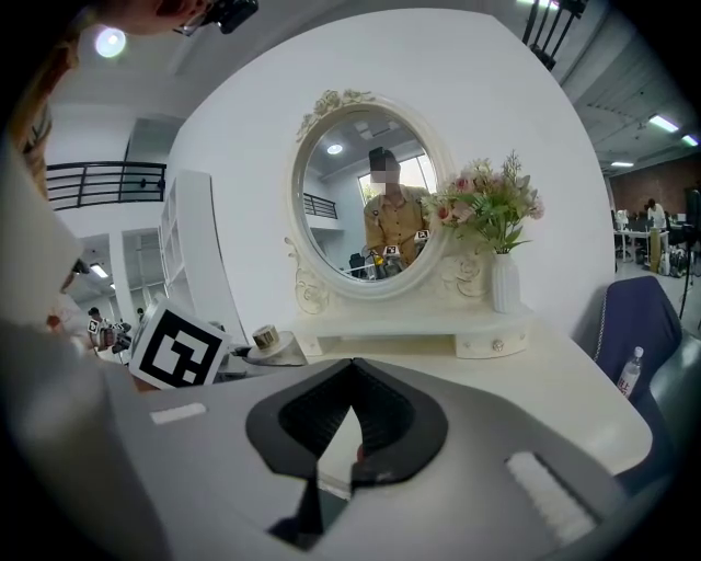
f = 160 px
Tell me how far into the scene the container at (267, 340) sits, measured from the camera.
I'd estimate 0.177 meters.

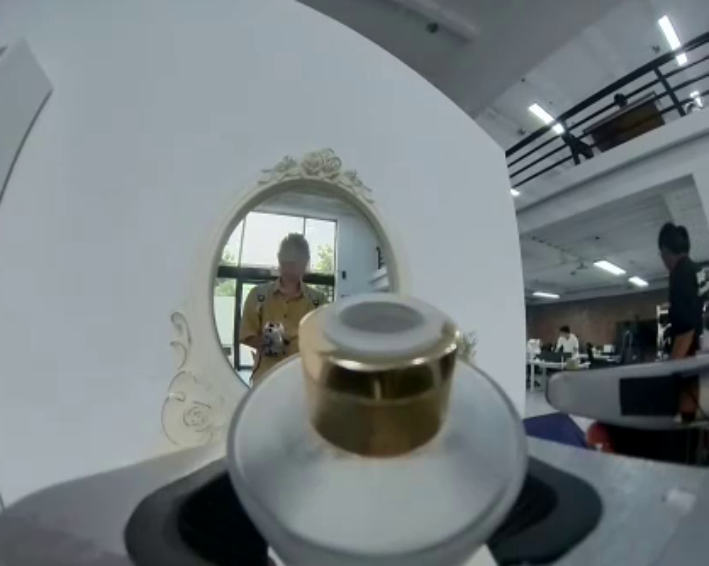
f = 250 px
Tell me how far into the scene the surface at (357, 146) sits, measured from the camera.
I'd estimate 0.709 meters.

